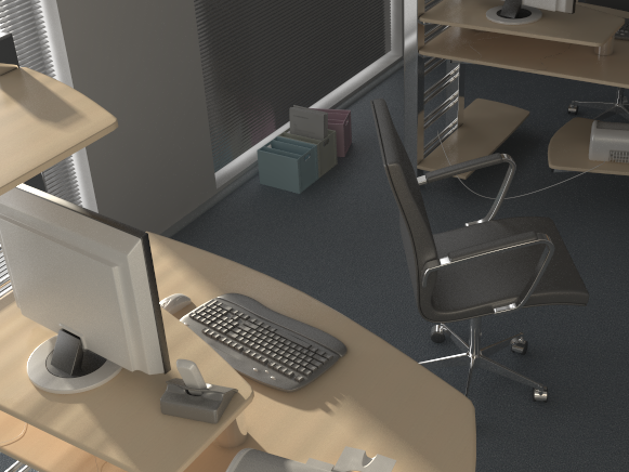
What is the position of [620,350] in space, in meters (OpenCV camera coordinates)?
(1.16, 0.43, 3.67)

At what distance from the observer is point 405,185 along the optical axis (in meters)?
2.86

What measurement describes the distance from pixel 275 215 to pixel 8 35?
93.6 inches

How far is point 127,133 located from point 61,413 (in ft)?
7.10

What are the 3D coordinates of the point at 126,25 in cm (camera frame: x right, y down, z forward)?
(-79, -88, 400)

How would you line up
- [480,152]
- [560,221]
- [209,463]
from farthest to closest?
[480,152] > [560,221] > [209,463]

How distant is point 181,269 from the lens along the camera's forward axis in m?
2.97

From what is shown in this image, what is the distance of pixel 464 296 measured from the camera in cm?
316

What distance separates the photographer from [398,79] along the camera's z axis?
6058 millimetres

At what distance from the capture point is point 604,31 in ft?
13.4

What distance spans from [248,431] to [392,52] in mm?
4340

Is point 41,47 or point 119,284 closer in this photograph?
point 119,284

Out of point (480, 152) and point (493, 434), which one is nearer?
point (493, 434)

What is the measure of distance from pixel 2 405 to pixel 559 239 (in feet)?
6.51

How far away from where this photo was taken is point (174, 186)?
454 cm

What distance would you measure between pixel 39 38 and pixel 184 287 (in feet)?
4.61

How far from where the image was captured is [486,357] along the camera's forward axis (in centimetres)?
349

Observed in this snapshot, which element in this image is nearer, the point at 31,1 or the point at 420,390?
the point at 420,390

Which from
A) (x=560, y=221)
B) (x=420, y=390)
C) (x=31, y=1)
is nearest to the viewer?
(x=420, y=390)

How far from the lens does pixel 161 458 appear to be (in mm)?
2051

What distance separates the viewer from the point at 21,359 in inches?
93.2

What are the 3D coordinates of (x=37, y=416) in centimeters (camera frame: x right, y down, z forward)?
(-64, 41, 219)

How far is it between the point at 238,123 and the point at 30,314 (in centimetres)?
273
